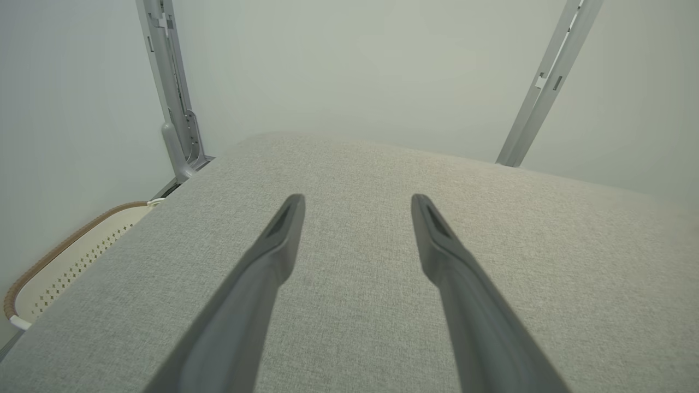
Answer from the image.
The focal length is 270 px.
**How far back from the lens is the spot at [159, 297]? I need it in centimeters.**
Measured from the camera, the spot at [159, 297] is 22.0 centimeters away.

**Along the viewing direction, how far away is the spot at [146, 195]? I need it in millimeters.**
The estimated depth of the spot at [146, 195] from the camera is 691 millimeters.

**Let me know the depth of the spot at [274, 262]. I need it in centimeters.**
From the viewpoint of this photo, the spot at [274, 262] is 7.7 centimeters away.

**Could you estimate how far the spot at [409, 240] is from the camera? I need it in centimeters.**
Looking through the camera, the spot at [409, 240] is about 28.9 centimeters away.

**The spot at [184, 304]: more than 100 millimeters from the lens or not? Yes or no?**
yes

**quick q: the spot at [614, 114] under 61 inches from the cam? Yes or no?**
yes

